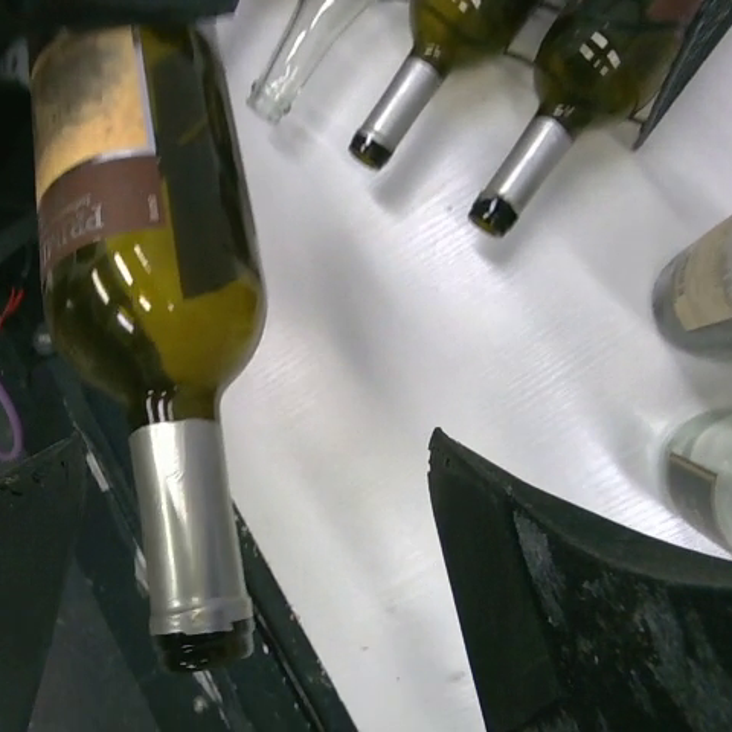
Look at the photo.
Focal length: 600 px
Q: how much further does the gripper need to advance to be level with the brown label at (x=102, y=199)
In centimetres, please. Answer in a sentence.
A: Looking down the gripper's axis, the fingertips are behind the brown label at (x=102, y=199) by 7 cm.
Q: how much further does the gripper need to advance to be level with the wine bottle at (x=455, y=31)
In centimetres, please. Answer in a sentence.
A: Looking down the gripper's axis, the fingertips are behind the wine bottle at (x=455, y=31) by 32 cm.
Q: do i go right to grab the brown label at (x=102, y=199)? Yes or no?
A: no
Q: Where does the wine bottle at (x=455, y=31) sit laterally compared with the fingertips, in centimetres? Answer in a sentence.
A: The TCP must translate sideways to align with the wine bottle at (x=455, y=31), by 12 cm right.
